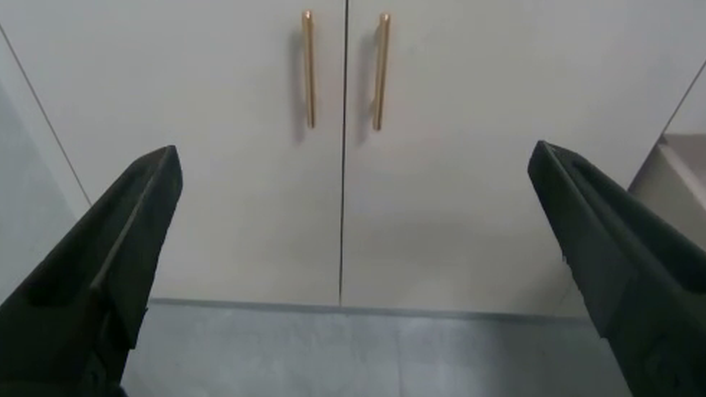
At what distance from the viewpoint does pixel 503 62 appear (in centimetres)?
54.7

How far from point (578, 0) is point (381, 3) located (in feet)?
0.674

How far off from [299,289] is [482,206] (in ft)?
1.271

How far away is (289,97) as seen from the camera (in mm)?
584

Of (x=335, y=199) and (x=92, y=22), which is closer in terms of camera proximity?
(x=92, y=22)

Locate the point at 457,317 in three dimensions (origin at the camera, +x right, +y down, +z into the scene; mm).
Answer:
(232, 263, 1063)

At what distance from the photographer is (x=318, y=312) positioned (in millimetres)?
1061

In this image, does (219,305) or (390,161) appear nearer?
(390,161)

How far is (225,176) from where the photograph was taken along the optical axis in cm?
68.6

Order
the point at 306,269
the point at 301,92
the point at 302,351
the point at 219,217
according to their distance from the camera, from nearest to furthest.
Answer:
1. the point at 301,92
2. the point at 219,217
3. the point at 306,269
4. the point at 302,351

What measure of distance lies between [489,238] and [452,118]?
26.2 centimetres

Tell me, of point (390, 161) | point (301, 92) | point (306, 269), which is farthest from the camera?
point (306, 269)

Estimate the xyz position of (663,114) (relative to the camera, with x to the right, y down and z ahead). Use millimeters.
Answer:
(389, -106, 601)

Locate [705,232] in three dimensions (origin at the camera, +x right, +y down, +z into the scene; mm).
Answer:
(418, 40, 576)

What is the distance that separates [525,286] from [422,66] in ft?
1.703

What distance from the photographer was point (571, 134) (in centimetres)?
62.7

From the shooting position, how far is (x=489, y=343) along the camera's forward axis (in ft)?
3.362

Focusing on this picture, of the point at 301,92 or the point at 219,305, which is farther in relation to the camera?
the point at 219,305

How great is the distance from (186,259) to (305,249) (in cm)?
22.1

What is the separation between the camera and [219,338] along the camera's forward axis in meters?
1.008

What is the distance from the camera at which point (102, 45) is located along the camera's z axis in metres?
0.526

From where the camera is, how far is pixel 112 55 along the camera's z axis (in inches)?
21.10

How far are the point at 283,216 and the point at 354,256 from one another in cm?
15.6
